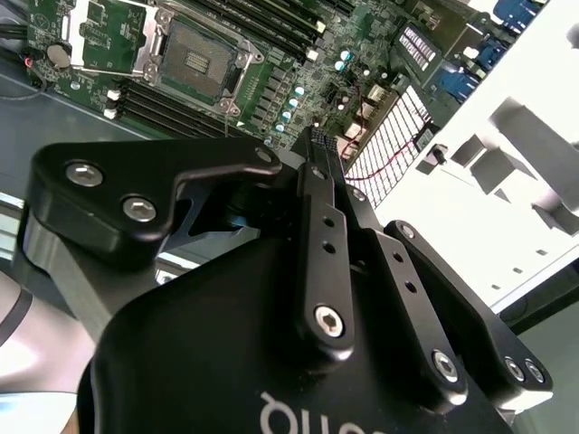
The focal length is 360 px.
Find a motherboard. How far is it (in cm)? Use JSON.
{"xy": [264, 70], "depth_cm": 32.1}
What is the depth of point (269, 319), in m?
0.073
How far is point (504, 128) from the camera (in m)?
0.355
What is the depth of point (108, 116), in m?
0.335
